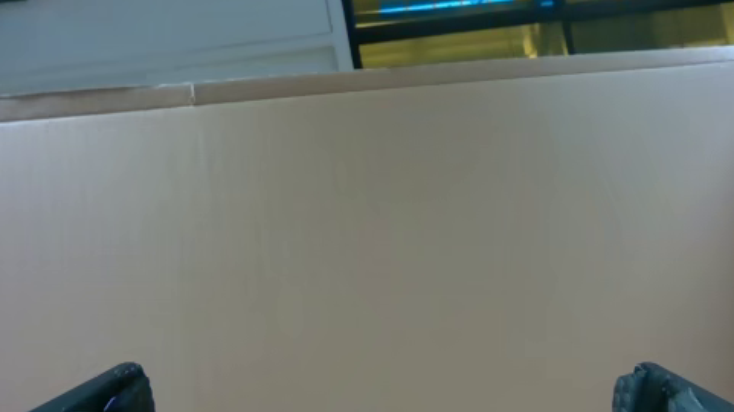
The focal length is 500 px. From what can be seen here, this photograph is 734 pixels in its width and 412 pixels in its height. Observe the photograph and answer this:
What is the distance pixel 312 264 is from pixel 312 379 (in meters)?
0.159

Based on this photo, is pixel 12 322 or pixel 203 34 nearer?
pixel 12 322

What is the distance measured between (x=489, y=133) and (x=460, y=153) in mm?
60

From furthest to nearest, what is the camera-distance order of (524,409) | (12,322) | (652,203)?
(652,203)
(524,409)
(12,322)

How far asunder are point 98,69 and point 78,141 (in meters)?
2.209

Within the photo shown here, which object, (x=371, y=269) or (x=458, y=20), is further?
(x=458, y=20)

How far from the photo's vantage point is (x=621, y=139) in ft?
2.653

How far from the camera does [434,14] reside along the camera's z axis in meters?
2.788

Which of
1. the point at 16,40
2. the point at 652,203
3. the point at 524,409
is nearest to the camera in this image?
the point at 524,409

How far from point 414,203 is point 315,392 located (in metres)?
0.307

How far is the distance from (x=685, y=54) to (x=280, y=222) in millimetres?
766

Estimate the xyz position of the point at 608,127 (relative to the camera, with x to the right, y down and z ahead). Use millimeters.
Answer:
(404, -132, 809)

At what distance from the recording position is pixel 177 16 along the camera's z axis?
8.684ft

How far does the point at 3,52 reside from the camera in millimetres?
2587

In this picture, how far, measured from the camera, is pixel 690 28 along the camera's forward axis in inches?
107.05

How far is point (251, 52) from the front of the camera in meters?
2.648

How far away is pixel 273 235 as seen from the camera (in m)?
0.717

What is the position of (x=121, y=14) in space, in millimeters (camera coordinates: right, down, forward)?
(-1272, -994, 2634)

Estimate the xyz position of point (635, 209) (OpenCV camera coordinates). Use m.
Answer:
(0.443, 0.006, 0.792)

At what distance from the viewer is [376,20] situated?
279.0cm

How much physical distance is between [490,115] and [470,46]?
7.083 ft

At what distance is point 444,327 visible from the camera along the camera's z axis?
72.6 centimetres

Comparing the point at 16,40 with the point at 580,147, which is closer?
the point at 580,147
